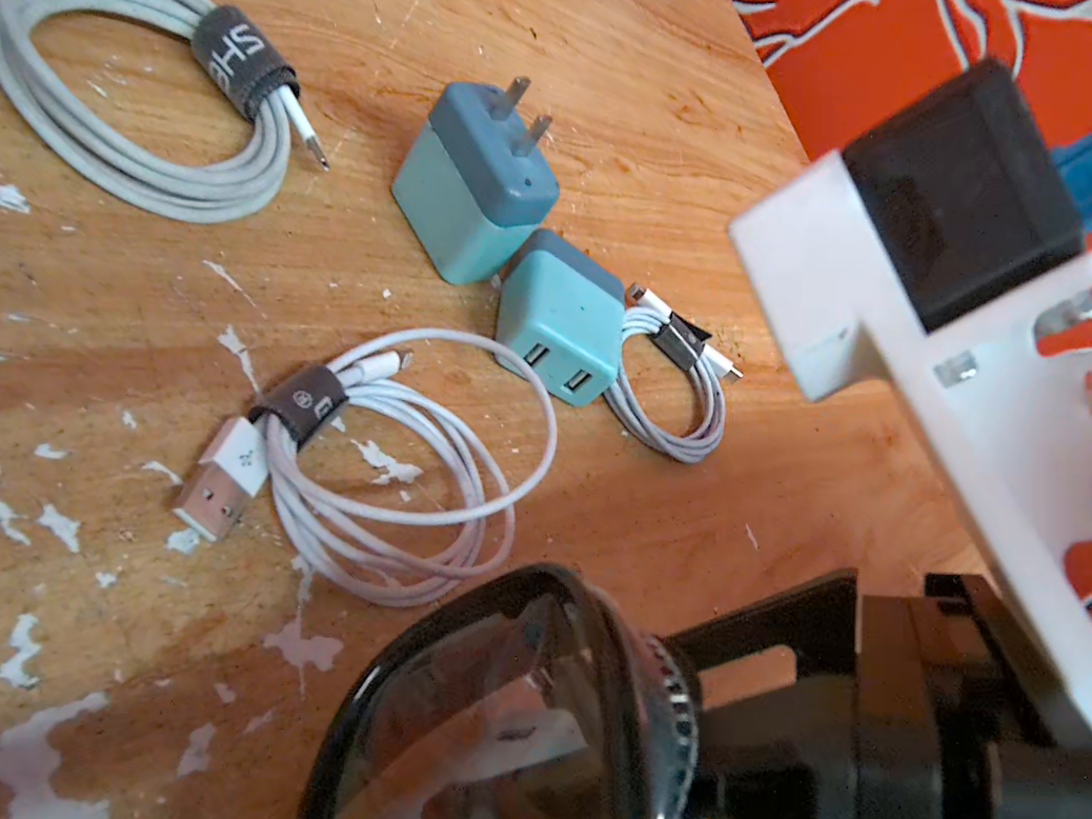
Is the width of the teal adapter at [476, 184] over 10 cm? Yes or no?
no
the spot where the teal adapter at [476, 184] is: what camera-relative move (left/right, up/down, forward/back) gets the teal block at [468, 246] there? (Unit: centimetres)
right 0.6 cm, up 1.3 cm, back 1.4 cm
